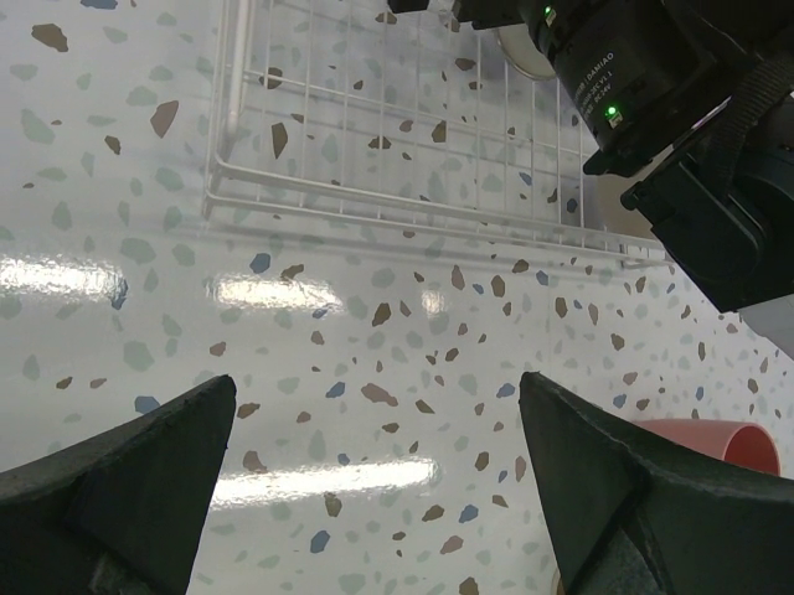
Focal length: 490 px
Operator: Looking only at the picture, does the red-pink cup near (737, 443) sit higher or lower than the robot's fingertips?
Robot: The red-pink cup near (737, 443) is lower in the picture.
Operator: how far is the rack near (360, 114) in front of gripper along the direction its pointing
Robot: 27.7 centimeters ahead.
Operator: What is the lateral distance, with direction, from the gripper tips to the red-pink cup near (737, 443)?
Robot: Should be 29.1 centimeters to the right.
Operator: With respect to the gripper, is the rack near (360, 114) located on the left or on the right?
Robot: Left, that's it.
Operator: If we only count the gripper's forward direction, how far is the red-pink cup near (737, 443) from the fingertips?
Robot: Around 9.8 centimeters to go.
